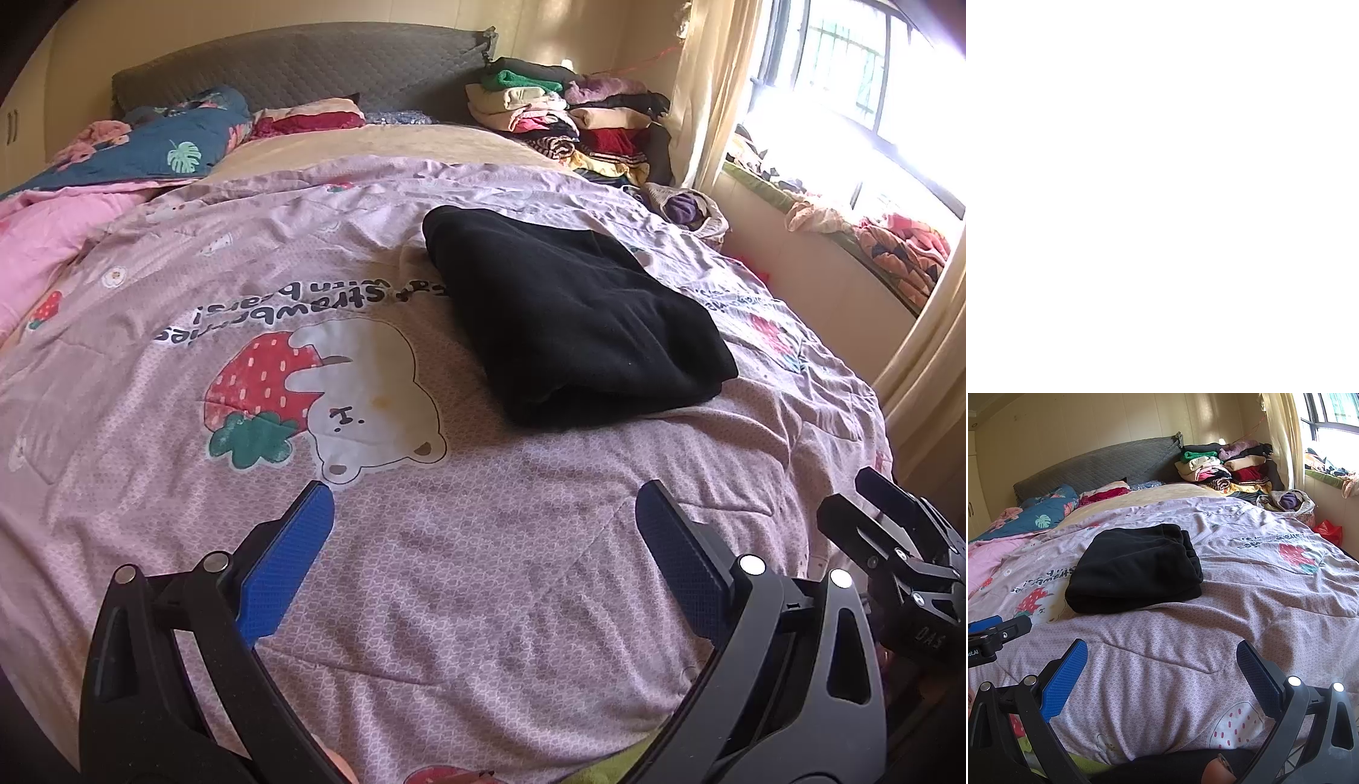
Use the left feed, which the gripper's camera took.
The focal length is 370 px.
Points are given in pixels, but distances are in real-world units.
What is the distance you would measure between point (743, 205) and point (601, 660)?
201.7cm

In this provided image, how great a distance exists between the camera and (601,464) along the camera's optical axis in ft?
0.665

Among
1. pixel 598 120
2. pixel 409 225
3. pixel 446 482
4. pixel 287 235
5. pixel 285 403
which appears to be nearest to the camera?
pixel 446 482

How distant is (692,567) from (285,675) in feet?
0.502

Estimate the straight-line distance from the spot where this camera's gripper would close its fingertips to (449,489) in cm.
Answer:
5.4

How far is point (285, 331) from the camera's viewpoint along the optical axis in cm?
25.3

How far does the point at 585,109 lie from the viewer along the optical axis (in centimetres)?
135.9

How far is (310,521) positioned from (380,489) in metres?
0.081

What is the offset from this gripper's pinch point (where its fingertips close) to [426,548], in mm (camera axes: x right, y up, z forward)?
(-25, -39, 25)

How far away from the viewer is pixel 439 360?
0.251 m

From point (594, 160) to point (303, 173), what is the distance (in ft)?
4.885

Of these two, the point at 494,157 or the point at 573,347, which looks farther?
the point at 494,157

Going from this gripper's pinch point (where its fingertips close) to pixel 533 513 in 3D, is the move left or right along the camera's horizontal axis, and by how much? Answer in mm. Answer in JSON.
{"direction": "right", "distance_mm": 26}

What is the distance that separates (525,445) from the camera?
206 millimetres

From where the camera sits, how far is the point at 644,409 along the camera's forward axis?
0.778 ft

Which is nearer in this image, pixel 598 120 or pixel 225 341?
pixel 225 341

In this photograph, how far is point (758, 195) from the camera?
1.262 metres

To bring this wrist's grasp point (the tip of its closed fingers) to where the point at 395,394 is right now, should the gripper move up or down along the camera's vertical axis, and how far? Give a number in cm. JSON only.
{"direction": "up", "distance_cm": 2.8}

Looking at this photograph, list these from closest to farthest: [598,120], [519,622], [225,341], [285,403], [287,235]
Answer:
[519,622], [285,403], [225,341], [287,235], [598,120]

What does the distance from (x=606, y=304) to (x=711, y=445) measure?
0.424 ft

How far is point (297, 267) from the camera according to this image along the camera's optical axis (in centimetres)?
31.4

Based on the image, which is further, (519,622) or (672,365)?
(672,365)

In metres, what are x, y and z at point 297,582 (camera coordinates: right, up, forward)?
(-0.049, -0.053, 0.080)

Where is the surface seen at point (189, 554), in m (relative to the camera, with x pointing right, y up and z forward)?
(-0.138, -0.080, 0.120)

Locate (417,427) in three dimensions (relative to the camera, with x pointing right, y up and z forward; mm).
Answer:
(-37, -24, 210)

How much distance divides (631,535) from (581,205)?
1.995 feet

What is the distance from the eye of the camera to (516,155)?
3.195ft
